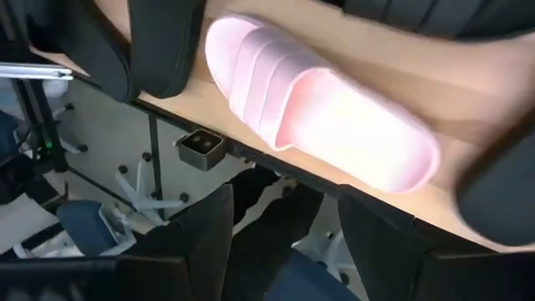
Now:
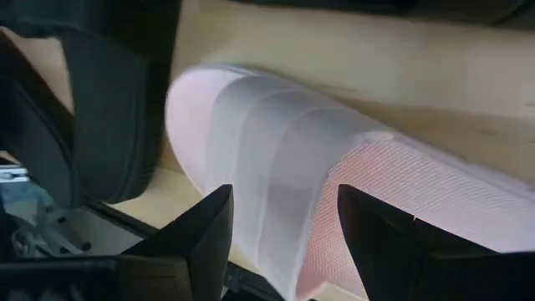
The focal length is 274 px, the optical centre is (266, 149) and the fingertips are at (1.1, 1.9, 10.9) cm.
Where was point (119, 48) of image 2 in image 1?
out of view
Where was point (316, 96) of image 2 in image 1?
[297, 44]
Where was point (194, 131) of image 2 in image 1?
[224, 56]
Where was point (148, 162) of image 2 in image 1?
[186, 73]
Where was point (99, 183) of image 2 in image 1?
[153, 85]
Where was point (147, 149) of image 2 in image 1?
[187, 64]
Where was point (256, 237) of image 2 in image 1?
[258, 118]
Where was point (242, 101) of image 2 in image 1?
[258, 43]
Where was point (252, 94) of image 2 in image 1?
[264, 39]
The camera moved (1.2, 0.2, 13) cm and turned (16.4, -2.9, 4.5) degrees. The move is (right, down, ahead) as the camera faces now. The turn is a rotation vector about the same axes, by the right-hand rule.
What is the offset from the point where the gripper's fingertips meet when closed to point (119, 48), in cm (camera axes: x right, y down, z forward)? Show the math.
In image 1: out of view, so can't triangulate
Depth by eye ~ 17.6 cm
Right of the camera ~ -9.6 cm
Down from the camera ~ -6.6 cm
Offset = (right, down, depth) - fingertips = (-9.6, -6.6, 17.6) - (1.1, 1.9, 10.9) = (-10.7, -8.5, 6.7) cm
Would the fingertips close on that exact spot? no
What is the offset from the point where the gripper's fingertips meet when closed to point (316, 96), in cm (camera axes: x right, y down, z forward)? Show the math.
In image 1: (297, 44)
Lens distortion: small
Without the rotation = (297, 44) rotated by (-16.4, 2.9, -4.5) degrees = (304, 124)
Shift in y = 124 - 96 = 28 px
Pixels from centre = 124 - 149 = -25 px
Depth = (focal length * move down - pixels from centre * move ahead) / shift = (274 * 0.2 - (-25) * 13) / 28 = (54.8 - (-325)) / 28 = 379.8 / 28 = 13.6 cm
Right of the camera = (x - centre x) * depth / focal length = (316 - 266) * 13.6 / 274 = 2.5 cm
Down from the camera = (y - centre y) * depth / focal length = (96 - 149) * 13.6 / 274 = -2.6 cm
Offset = (right, down, depth) - fingertips = (2.5, -2.6, 13.6) - (1.1, 1.9, 10.9) = (1.4, -4.5, 2.7) cm
Would the fingertips close on that exact spot? no
